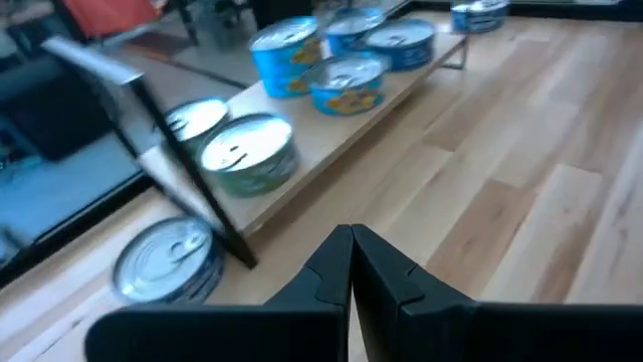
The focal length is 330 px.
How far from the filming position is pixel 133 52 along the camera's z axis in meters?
3.845

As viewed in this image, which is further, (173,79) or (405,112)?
(173,79)

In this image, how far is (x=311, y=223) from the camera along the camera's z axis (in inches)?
12.22

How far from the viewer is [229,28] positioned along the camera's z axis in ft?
11.631

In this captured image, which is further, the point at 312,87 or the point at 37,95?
the point at 37,95

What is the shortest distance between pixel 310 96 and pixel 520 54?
31.4 cm

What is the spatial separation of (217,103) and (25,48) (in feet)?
9.789

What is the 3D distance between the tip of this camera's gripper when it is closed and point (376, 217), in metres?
0.195

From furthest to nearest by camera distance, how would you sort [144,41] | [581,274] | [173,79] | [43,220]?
[144,41]
[173,79]
[43,220]
[581,274]

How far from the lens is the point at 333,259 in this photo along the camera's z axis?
0.077 meters

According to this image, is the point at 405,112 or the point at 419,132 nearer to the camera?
the point at 419,132

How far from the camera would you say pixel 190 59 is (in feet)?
10.838

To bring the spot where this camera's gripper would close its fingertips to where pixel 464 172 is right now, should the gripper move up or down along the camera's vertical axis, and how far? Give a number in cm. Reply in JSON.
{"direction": "up", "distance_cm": 3.1}

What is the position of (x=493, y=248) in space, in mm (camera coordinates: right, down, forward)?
(134, 51, 254)

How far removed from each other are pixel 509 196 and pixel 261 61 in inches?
11.85

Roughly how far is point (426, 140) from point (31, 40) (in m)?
3.099

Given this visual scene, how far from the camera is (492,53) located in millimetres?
478

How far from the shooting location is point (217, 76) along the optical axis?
284.9 centimetres

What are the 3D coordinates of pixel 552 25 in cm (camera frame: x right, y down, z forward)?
(36.1, -25.0, 50.8)

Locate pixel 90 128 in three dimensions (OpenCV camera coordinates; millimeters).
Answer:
(-1696, -408, 2348)

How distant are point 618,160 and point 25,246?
0.585 meters

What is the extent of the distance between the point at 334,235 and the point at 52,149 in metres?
2.843

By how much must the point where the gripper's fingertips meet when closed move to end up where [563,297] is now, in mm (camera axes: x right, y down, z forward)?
(152, 58, 109)

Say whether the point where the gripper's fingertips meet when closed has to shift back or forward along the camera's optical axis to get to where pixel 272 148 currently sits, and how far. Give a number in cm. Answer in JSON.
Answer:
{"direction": "forward", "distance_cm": 16.7}

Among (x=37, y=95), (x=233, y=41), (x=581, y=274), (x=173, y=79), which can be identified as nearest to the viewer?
(x=581, y=274)

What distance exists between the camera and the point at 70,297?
0.303m

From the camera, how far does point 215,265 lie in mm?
275
